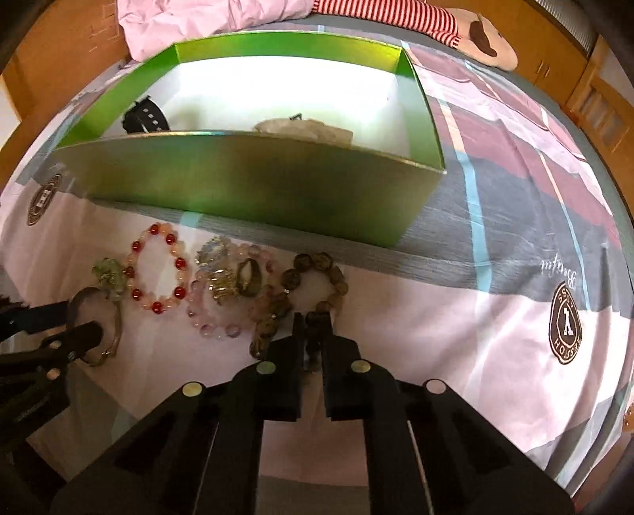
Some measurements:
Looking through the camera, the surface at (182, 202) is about 0.15 m away.
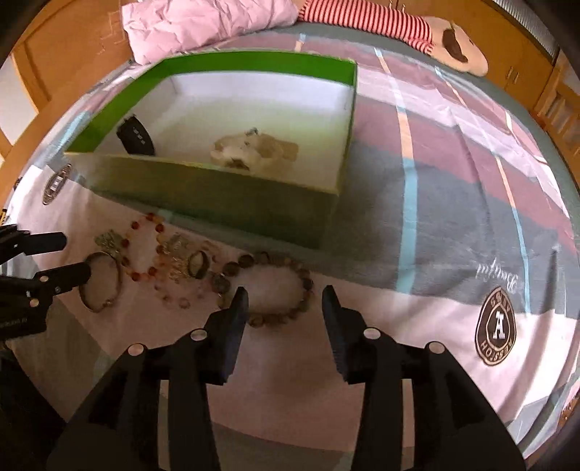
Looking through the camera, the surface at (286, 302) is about 0.15 m away.
